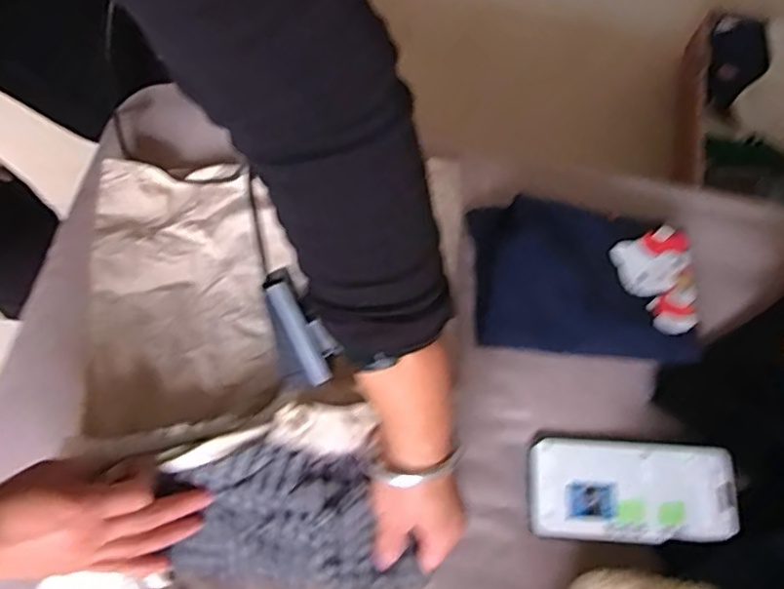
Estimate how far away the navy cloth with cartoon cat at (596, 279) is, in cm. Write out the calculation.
Edges: (476, 302), (694, 323)
Real size parallel to the image plane ≈ 19.2 cm
Size in the image = √((694 − 476)² + (323 − 302)²) = 219 px
Focal length ≈ 610 px
Distance from the camera = focal length × real size ÷ size in the image = 610 × 19.2 ÷ 219 = 53.5 cm
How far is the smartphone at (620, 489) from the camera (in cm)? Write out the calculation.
Edges: (527, 485), (737, 499)
Real size parallel to the image plane ≈ 17.0 cm
Size in the image = √((737 − 527)² + (499 − 485)²) = 210 px
Distance from the camera = focal length × real size ÷ size in the image = 610 × 17.0 ÷ 210 = 49.4 cm
